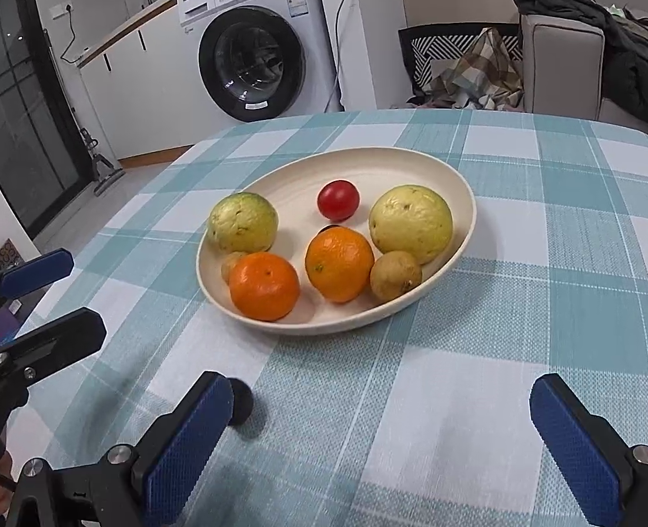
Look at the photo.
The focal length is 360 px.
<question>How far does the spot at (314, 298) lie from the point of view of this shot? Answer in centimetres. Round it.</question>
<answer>Estimated at 24 centimetres.</answer>
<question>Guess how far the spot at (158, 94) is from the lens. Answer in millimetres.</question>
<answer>1715 millimetres or so.</answer>
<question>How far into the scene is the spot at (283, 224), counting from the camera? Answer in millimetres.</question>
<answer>Depth: 309 millimetres.</answer>
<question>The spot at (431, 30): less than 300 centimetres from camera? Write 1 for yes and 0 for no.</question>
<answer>1</answer>
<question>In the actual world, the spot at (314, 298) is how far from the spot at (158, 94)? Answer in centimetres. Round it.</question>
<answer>About 200 centimetres apart.</answer>
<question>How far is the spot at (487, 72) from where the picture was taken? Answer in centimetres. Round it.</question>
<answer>Maybe 130 centimetres.</answer>
